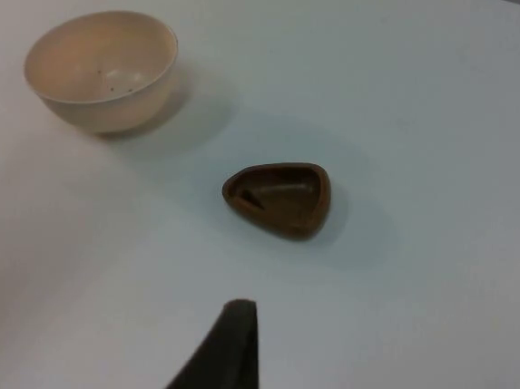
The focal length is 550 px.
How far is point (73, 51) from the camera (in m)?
0.579
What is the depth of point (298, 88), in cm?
59.9
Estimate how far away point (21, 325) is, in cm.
42.6
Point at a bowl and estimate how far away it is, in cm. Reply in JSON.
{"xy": [101, 69], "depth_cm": 60.3}
